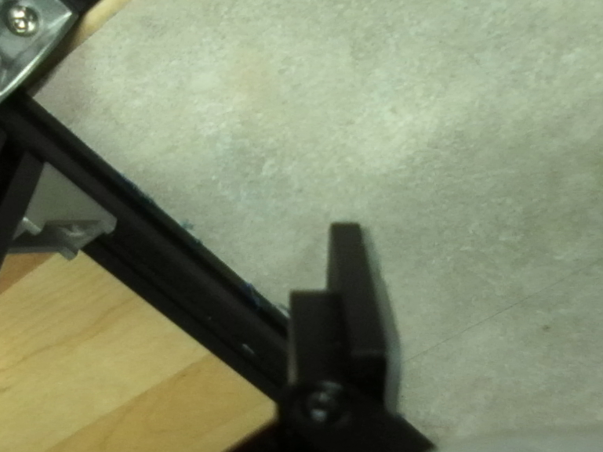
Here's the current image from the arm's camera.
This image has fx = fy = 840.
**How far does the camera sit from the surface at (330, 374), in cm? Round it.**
That's 11 cm.

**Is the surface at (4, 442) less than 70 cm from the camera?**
yes

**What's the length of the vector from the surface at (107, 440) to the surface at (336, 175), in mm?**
Straight line: 163 mm.

